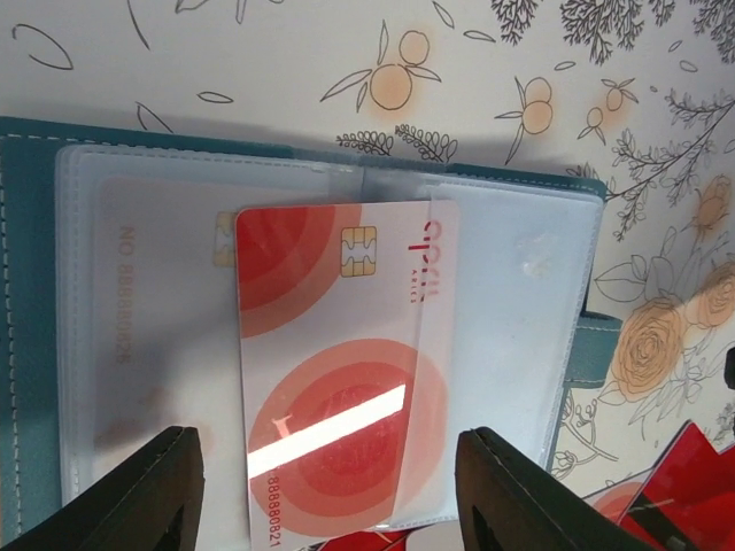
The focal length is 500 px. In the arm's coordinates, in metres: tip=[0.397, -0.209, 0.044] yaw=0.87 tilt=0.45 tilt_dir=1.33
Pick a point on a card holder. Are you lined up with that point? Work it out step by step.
Card holder: at (21, 144)
Where the gripper would land: (296, 405)
Gap right in the picture ~ -0.048 m
Gap up in the picture ~ 0.059 m
Picture right, in the arm's axes = (cos(yaw), sin(yaw)) = (cos(0.87), sin(0.87)) = (0.645, 0.764)
Picture up, in the arm's axes = (-sin(yaw), cos(yaw)) = (-0.764, 0.645)
Move = gap right * picture right + gap up * picture up = -0.048 * (0.645, 0.764) + 0.059 * (-0.764, 0.645) = (-0.076, 0.001) m
New position = tip + move = (0.397, -0.209) + (-0.076, 0.001) = (0.321, -0.208) m
Length of the move = sqrt((-0.076)**2 + 0.001**2) = 0.076 m
Lined up (within 0.02 m)? 0.076 >= 0.02, so no
